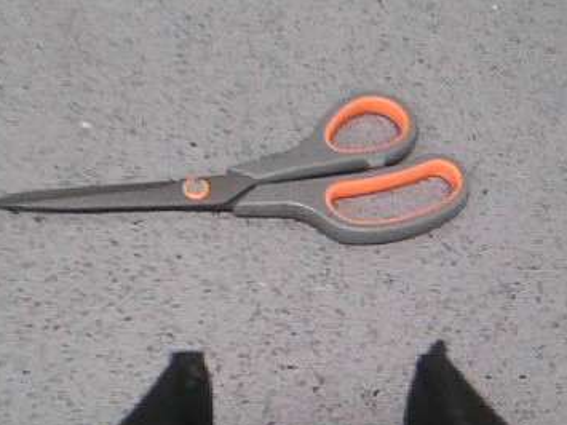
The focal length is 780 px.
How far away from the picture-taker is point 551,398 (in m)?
0.30

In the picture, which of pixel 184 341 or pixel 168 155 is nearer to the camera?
pixel 184 341

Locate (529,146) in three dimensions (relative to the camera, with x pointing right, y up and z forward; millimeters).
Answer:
(119, 32, 375)

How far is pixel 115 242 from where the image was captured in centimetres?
32.2

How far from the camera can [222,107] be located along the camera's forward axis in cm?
36.8

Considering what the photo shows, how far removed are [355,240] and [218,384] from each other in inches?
3.28

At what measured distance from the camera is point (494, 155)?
0.37 metres

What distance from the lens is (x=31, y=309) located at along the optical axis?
30.3 cm

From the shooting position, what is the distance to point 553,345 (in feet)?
1.04

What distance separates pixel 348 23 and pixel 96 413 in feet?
0.76

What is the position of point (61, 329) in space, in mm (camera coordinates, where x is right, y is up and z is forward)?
(-82, -44, 300)

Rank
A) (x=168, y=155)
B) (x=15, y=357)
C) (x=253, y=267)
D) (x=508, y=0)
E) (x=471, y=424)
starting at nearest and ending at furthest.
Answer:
(x=471, y=424), (x=15, y=357), (x=253, y=267), (x=168, y=155), (x=508, y=0)

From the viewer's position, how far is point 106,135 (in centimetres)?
35.1

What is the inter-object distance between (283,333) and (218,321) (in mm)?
26

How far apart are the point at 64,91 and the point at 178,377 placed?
0.918 feet

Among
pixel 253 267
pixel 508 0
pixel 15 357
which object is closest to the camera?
pixel 15 357

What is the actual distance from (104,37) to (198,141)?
0.08 metres

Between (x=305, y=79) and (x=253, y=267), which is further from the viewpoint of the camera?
(x=305, y=79)

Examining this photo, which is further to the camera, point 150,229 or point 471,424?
point 150,229

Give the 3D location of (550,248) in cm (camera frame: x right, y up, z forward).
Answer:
(11.7, -1.6, 34.4)

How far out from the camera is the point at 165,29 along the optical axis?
1.281ft

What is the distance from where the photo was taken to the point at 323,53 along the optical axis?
394 mm
